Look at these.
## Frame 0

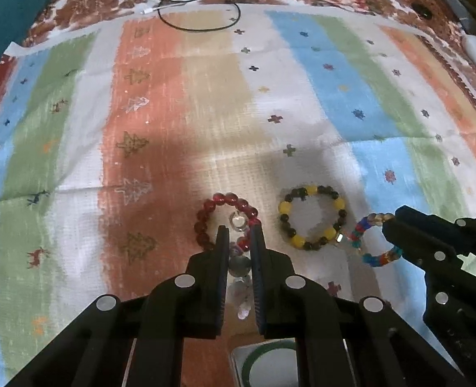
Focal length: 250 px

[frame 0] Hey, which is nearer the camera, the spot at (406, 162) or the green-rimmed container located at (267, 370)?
The green-rimmed container located at (267, 370), it seems.
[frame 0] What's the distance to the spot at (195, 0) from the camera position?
0.483m or so.
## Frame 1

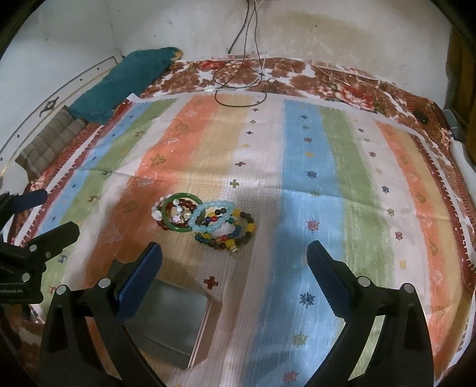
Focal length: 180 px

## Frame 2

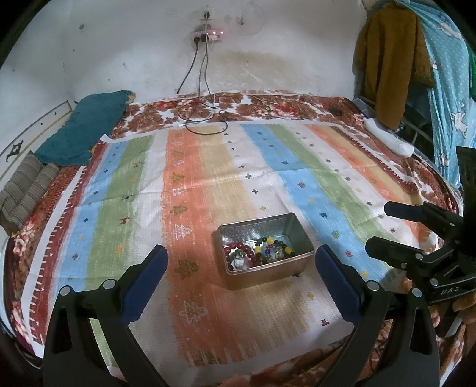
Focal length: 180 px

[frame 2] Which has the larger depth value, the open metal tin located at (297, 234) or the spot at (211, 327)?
The open metal tin located at (297, 234) is deeper.
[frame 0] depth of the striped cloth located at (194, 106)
Somewhere near 0.338m.
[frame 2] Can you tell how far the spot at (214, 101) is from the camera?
Roughly 0.956m from the viewpoint.
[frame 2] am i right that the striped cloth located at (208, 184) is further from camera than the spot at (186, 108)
no
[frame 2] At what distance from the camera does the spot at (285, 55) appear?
It's 0.908m away.
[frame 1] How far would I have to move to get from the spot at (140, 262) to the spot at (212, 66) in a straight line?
Around 0.947m.
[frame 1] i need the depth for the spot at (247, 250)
The depth is 0.261m.
